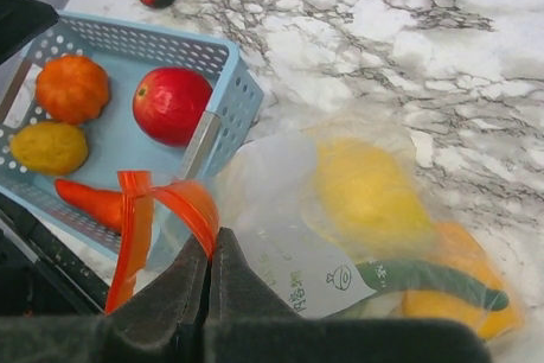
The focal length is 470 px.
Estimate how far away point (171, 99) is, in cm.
42.6
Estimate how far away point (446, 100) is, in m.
0.38
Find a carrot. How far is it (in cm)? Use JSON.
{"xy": [103, 204], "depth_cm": 47.0}
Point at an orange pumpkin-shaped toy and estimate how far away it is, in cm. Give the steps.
Position in the image: (71, 83)
Edges: (47, 63), (98, 114)
Apparent size = √((98 − 47)² + (114 − 63)²) = 72 px
Real size ≈ 8.1 cm
Depth = focal length × real size / apparent size = 470 × 8.1 / 72 = 52.9 cm
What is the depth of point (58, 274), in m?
0.53
